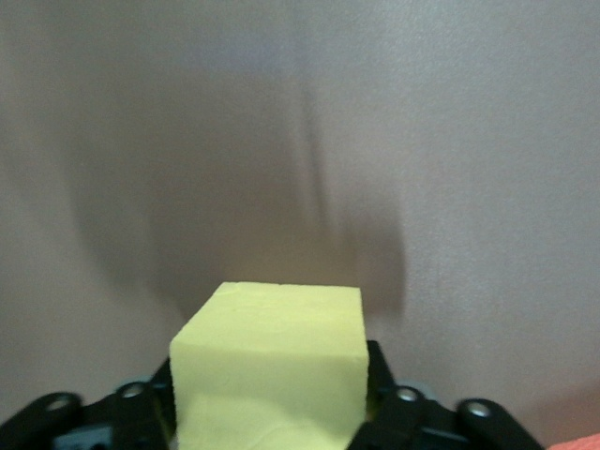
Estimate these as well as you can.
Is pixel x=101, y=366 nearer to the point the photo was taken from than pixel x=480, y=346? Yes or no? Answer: no
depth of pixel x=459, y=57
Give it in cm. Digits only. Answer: 14.1
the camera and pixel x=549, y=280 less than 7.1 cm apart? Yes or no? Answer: no
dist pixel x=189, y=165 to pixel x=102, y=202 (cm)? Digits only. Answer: 4.7
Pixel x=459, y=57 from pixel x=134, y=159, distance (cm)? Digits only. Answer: 14.4
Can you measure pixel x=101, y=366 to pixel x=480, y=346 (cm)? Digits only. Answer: 18.6
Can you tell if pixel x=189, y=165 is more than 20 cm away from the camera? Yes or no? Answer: no
